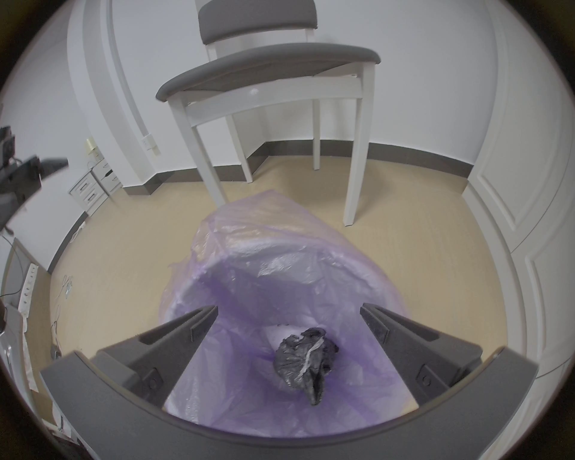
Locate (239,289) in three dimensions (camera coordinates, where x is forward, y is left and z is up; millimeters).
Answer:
(171, 56, -70)

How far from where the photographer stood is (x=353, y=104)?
559 mm

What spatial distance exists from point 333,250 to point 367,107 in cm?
28.2

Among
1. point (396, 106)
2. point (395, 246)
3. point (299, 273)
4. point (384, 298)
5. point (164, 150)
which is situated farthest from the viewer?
point (164, 150)

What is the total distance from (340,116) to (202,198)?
78.4cm

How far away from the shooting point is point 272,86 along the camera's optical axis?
0.628ft

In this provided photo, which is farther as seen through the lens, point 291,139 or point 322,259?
point 291,139

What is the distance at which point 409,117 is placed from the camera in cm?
49.8

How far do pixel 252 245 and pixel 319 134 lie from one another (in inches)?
24.33

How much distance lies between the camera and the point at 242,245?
153 mm

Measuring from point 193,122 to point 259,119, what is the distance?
0.658 m

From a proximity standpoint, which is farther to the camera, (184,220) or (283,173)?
(283,173)

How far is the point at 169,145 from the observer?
2.230 feet

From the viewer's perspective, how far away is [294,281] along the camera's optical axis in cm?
15.8

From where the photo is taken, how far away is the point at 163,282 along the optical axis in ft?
1.378

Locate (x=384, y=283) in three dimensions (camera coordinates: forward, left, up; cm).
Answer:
(11.8, -8.5, -4.6)

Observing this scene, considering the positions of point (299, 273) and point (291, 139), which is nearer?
point (299, 273)

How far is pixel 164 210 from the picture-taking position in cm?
70.1

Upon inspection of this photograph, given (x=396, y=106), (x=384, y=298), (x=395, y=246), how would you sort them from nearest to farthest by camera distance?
(x=384, y=298) < (x=395, y=246) < (x=396, y=106)

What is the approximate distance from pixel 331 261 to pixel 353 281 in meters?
0.027

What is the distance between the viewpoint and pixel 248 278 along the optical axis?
166 mm

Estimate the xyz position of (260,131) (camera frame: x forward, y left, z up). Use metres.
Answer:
(0.756, 0.146, 0.538)

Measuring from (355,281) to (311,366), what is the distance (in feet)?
0.342
